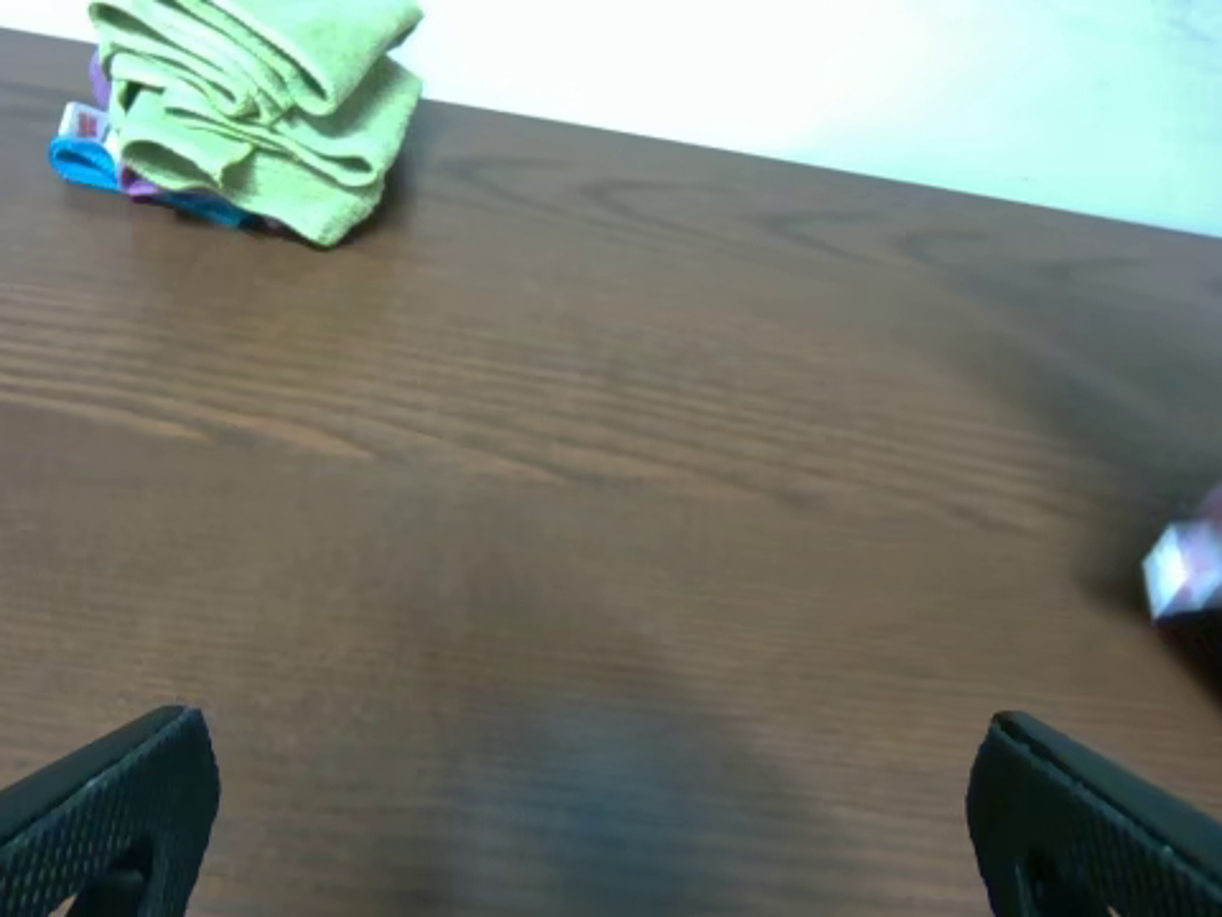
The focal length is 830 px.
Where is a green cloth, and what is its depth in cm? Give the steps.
Position in the image: (263, 115)
Endpoints: (115, 122), (406, 122)
Size in pixels = 406 - 115 = 291 px
Real size ≈ 13.7 cm
Depth = focal length · real size / size in pixels = 830 · 13.7 / 291 = 39.1 cm
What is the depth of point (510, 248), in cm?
44.5
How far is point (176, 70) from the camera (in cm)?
35.5
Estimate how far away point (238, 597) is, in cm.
26.3
